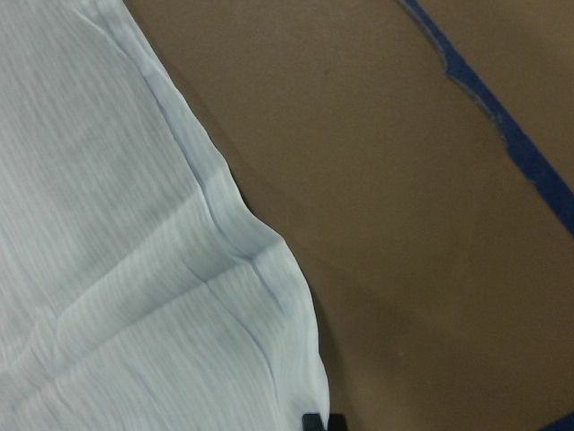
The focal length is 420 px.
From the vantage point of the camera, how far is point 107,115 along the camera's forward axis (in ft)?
0.72

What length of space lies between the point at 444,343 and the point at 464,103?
0.10m

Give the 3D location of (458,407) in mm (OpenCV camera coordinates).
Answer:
(71, 79, 171)

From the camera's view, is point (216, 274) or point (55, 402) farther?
point (55, 402)

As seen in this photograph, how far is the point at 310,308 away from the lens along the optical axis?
185mm

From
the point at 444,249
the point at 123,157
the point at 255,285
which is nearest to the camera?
the point at 444,249

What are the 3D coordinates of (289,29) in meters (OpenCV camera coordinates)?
(0.001, -0.087, 0.194)

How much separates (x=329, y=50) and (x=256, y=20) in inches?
1.58

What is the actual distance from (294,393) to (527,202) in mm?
124

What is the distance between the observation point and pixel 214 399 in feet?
0.66

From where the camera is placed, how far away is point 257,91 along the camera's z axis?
0.20 m

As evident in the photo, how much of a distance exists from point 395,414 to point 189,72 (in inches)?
7.31

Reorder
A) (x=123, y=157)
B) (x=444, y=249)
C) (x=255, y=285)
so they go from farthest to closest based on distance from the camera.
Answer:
(x=123, y=157) > (x=255, y=285) > (x=444, y=249)

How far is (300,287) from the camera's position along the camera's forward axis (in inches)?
7.38

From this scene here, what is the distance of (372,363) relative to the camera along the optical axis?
0.18m

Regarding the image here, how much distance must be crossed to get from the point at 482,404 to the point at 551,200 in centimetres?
8.7

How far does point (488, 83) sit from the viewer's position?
0.17 meters

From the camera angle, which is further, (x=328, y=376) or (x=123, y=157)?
(x=123, y=157)

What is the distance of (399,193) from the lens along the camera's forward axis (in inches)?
7.06

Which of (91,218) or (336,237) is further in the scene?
(91,218)

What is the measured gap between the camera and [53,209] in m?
0.23

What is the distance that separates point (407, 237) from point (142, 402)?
15.4cm

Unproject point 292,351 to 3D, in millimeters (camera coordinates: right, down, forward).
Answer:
(3, 60, 184)
